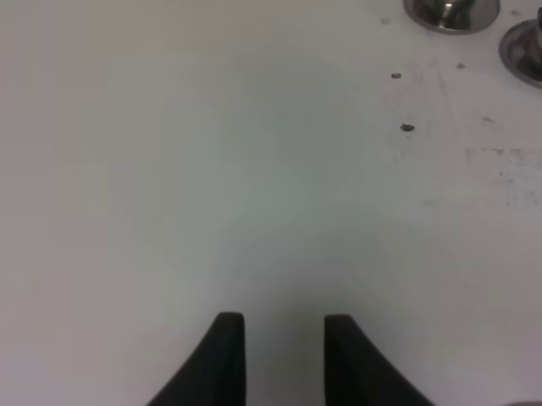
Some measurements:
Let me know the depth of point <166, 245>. Around 380 millimetres
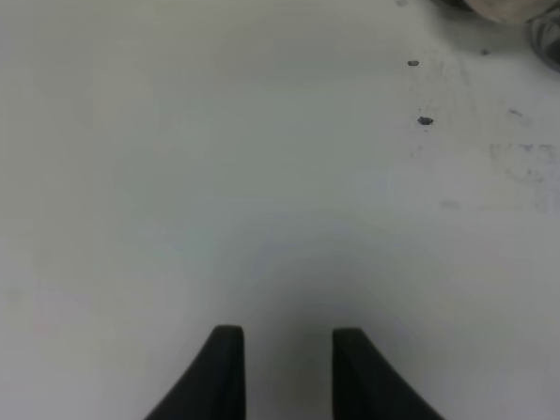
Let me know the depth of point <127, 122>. Around 439 millimetres
